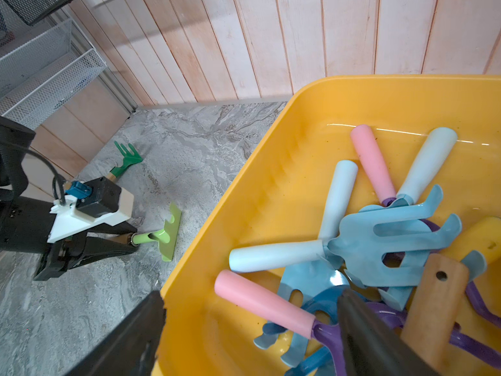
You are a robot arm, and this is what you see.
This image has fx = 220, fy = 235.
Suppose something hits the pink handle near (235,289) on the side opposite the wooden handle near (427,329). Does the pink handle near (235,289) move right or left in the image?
Right.

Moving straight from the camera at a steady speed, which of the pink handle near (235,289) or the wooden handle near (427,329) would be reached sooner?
The wooden handle.

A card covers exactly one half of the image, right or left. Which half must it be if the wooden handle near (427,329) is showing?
Left.

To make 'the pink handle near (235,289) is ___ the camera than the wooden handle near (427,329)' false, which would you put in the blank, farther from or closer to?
Closer to.

